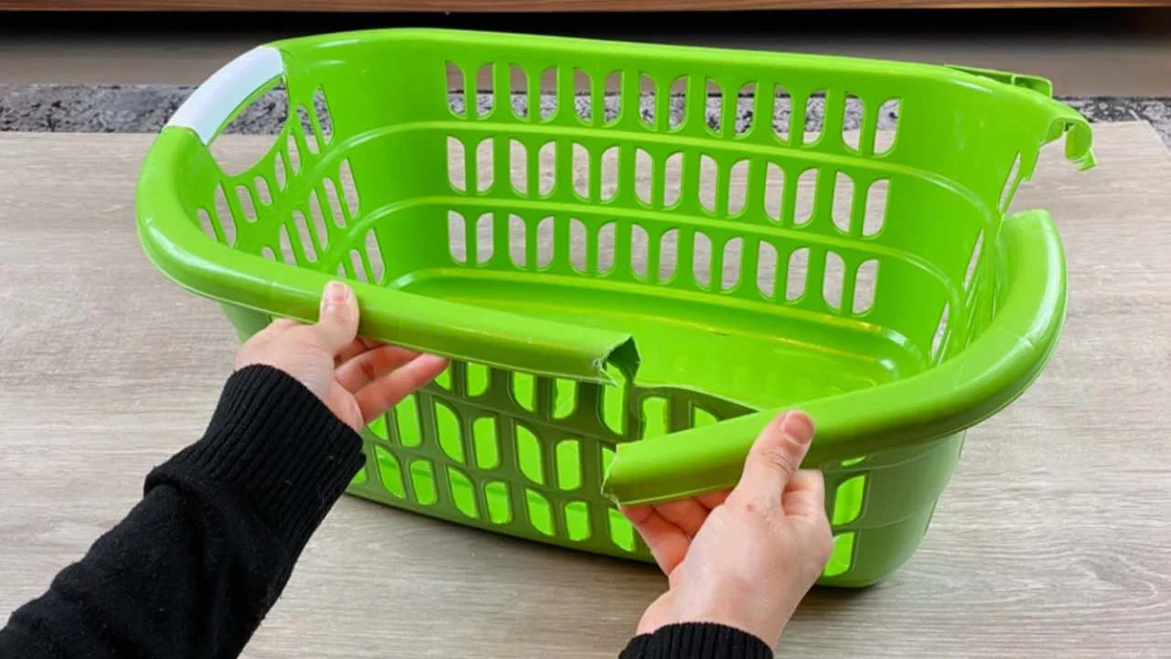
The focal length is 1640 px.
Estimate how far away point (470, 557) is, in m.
0.998
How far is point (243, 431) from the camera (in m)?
0.856
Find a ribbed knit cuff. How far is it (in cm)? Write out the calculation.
Position in the image: (273, 453)
Opposite edges: (209, 425), (348, 483)
Apparent size = √((348 - 209)² + (483 - 425)²) = 151 px
True size ≈ 7.9 cm
Distance from the camera = focal length · true size / apparent size = 1640 · 7.9 / 151 = 85.8 cm
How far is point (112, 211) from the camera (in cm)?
130.6
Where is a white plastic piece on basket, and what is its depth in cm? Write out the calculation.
Position in the image: (227, 91)
Opposite edges: (183, 127), (279, 50)
Apparent size = √((279 - 183)² + (127 - 50)²) = 123 px
True size ≈ 7.7 cm
Distance from the camera = focal length · true size / apparent size = 1640 · 7.7 / 123 = 102.7 cm
